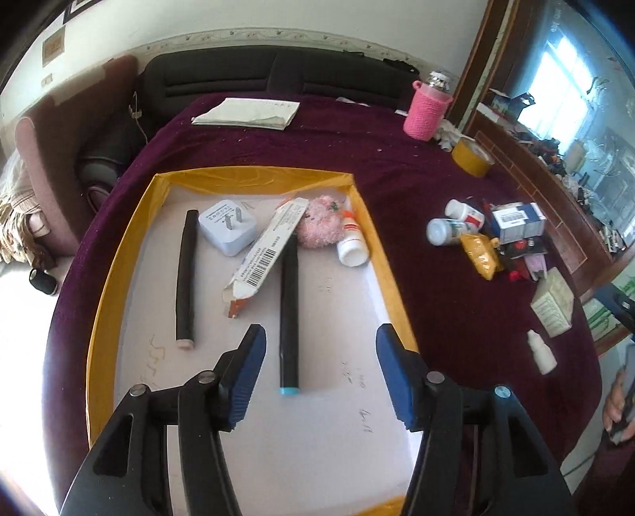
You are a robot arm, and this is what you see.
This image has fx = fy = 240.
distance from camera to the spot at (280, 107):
45.3 cm
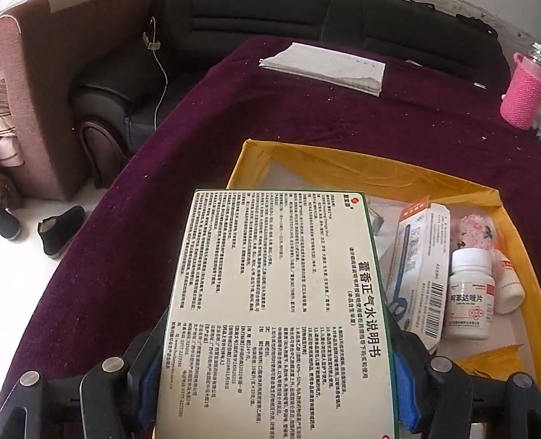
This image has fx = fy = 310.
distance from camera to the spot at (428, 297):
15.8 cm
